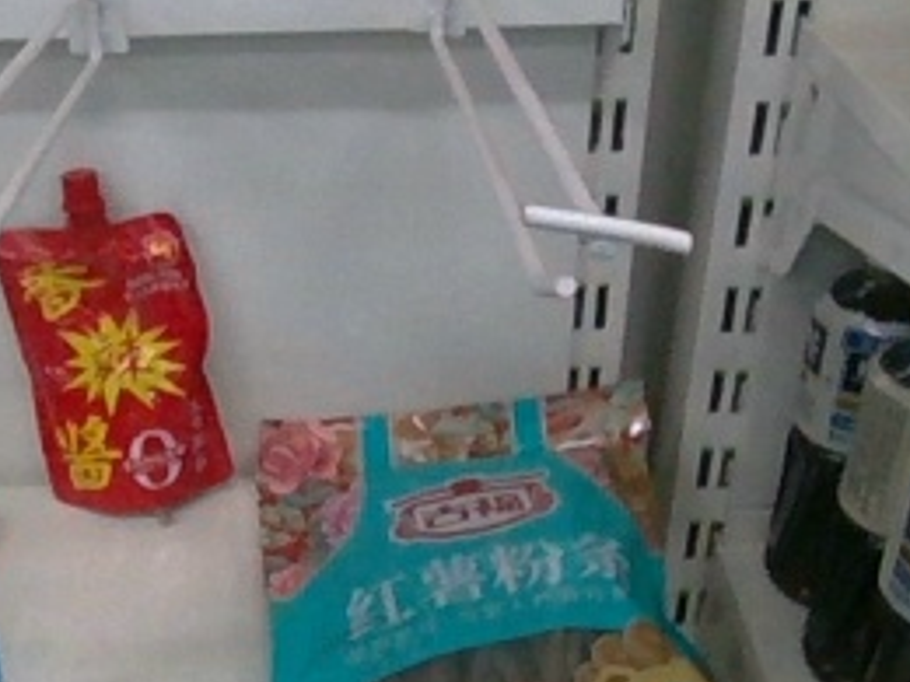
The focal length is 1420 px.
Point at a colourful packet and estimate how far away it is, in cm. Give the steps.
Location: (103, 292)
Edges: (71, 174), (157, 509)
Size in the image = sqrt((157 - 71)**2 + (509 - 174)**2) = 346 px
True size ~ 17.5 cm
Depth = focal length * true size / size in the image = 1420 * 17.5 / 346 = 71.8 cm
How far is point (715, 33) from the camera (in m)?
0.672
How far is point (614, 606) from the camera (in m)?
0.576
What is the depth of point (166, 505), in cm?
71.9
